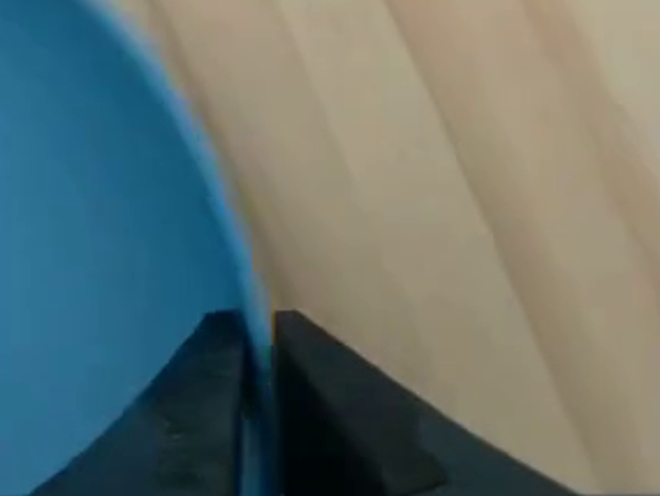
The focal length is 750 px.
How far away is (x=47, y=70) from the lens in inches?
4.60

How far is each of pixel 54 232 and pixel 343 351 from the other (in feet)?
0.179

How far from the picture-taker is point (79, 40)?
0.116 metres

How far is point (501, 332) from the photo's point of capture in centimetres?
12.6

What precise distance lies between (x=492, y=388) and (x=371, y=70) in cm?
5.6

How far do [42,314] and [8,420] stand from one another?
0.060 ft

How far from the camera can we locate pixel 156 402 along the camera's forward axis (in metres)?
0.075

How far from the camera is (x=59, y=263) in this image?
118 millimetres

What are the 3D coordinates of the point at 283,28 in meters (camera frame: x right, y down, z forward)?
(-0.008, -0.039, 0.131)

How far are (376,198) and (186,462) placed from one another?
0.073 meters

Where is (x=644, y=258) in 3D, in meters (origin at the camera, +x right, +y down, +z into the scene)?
(0.049, 0.001, 0.129)

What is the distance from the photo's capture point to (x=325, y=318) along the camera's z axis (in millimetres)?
125

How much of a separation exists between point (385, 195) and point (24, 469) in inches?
2.92

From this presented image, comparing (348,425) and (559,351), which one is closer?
(348,425)

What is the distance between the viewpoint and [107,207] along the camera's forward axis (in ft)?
0.385

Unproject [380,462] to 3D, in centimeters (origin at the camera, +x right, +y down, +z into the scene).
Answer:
(0.4, 1.8, 6.7)

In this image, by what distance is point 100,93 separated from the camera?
0.384 ft

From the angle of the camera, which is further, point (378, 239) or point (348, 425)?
point (378, 239)

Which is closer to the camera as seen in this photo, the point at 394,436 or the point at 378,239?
the point at 394,436

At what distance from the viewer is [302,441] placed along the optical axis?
0.090 metres

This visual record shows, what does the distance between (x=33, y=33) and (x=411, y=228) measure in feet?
0.231
